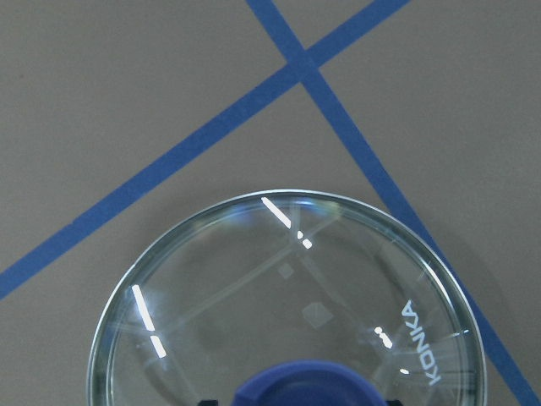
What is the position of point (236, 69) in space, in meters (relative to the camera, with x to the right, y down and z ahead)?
(-0.016, -0.064, 0.188)

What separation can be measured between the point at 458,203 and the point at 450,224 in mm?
12

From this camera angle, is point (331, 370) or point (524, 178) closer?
point (331, 370)

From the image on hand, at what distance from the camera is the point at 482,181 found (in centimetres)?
20.1

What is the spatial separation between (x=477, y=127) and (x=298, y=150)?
9.1cm

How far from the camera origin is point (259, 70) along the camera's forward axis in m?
0.188

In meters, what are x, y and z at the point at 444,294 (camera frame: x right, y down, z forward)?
(0.087, 0.045, 0.197)

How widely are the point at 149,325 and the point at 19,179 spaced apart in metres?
0.094

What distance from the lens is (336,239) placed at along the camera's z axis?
196 mm

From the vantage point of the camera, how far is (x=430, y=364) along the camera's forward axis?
0.200 meters

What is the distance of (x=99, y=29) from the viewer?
7.16 inches

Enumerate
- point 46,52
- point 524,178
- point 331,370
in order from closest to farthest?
point 331,370, point 46,52, point 524,178

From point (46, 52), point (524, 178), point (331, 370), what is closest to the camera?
point (331, 370)

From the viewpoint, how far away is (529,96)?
0.648 ft

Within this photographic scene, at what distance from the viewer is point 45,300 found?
195 millimetres

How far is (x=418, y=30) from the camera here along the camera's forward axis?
19.1 cm

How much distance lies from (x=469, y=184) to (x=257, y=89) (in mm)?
118

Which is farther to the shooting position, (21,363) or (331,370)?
(21,363)

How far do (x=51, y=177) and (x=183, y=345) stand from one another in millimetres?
104

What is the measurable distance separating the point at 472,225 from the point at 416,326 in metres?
0.060

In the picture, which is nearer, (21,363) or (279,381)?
(279,381)

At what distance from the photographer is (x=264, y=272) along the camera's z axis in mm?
196

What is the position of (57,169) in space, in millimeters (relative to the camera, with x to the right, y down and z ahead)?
(-102, -17, 188)
